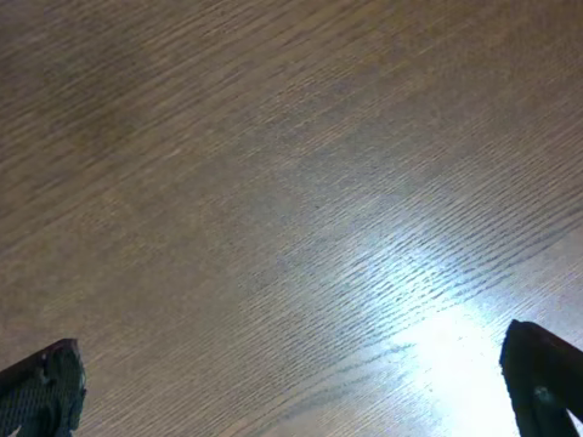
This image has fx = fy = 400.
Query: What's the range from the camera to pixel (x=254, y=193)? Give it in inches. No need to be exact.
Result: 8 inches.
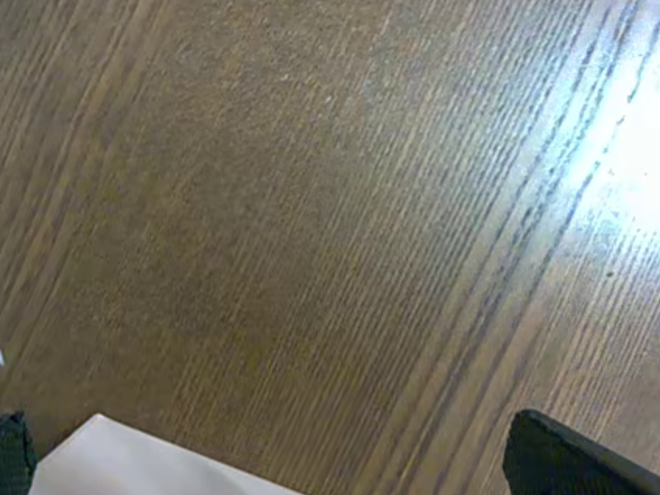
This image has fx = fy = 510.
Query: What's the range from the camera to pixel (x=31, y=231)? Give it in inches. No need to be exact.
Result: 7 inches.
